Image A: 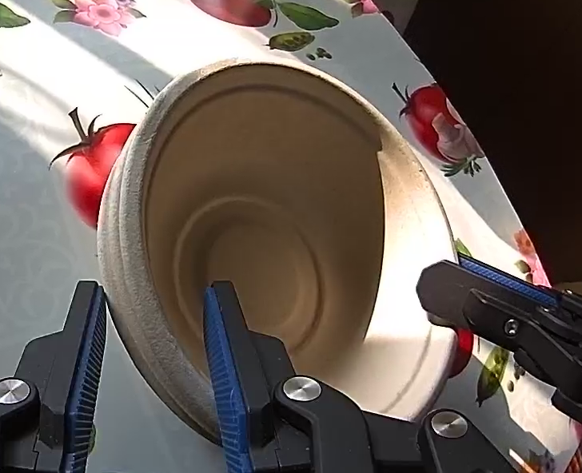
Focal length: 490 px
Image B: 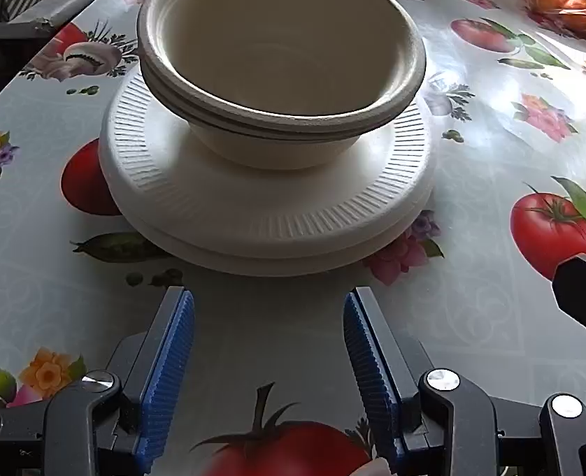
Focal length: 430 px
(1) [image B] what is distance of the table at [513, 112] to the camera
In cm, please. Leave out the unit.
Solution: 27.5
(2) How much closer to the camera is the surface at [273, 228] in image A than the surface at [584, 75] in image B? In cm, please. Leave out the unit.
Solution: 14.5
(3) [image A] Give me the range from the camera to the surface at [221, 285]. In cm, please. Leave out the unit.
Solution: 12.2
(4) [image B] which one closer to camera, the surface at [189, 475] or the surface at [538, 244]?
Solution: surface at [189, 475]
